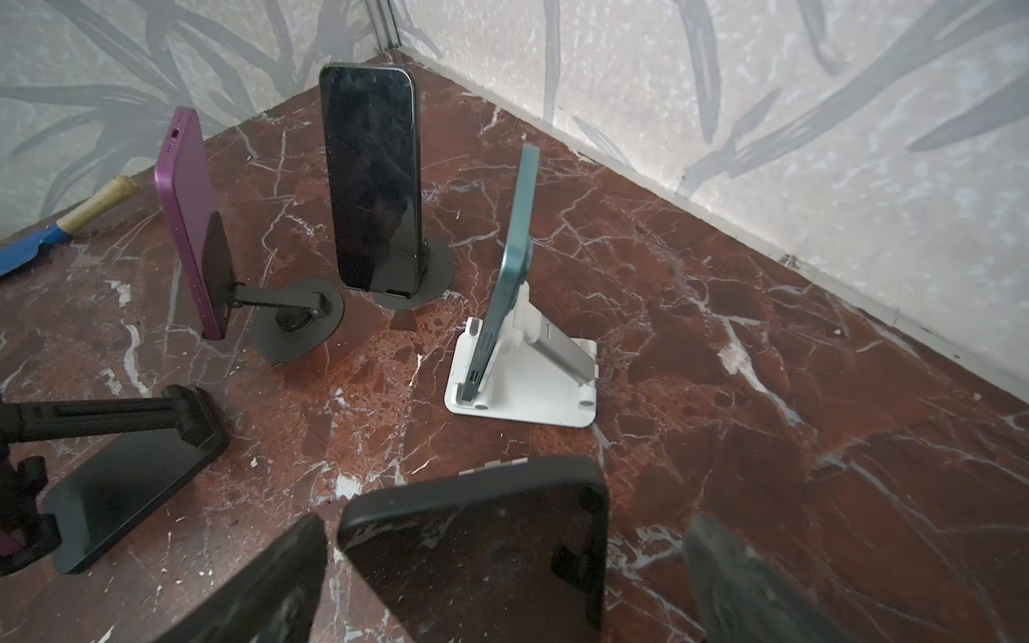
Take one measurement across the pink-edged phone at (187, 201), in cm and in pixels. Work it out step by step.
Real size ≈ 14.7 cm
Edges: (170, 123), (219, 339)
Size in the image = √((219 − 170)² + (339 − 123)²) = 221 px
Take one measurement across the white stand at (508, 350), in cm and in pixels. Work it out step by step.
Real size ≈ 10.9 cm
Edges: (457, 344), (595, 361)
Size in the image = √((595 − 457)² + (361 − 344)²) = 139 px
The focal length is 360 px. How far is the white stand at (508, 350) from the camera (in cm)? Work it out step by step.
Distance from the camera = focal length × real size ÷ size in the image = 360 × 10.9 ÷ 139 = 28.2 cm
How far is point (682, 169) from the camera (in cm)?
37.2
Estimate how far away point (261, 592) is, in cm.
7.0
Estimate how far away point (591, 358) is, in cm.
25.3
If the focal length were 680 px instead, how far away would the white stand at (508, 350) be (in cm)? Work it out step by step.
Distance from the camera = focal length × real size ÷ size in the image = 680 × 10.9 ÷ 139 = 53.3 cm
